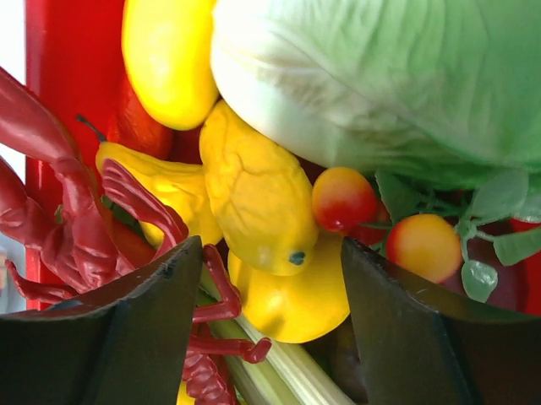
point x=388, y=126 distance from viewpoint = 12.2 cm
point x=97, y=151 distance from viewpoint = 19.5 cm
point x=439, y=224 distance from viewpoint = 12.1 cm
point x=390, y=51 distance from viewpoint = 10.6 cm
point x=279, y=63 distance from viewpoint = 12.9 cm
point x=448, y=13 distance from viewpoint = 10.1 cm
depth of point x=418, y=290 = 8.5 cm
